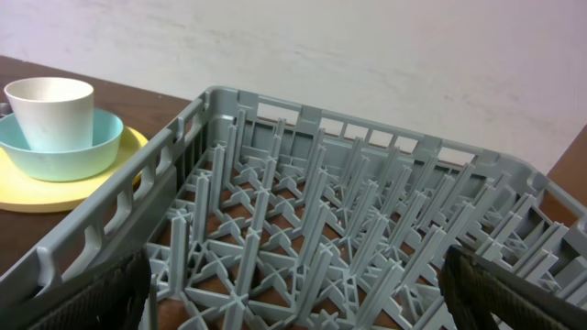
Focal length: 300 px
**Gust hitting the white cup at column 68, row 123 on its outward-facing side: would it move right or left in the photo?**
right

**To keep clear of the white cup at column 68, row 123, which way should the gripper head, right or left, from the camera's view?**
right

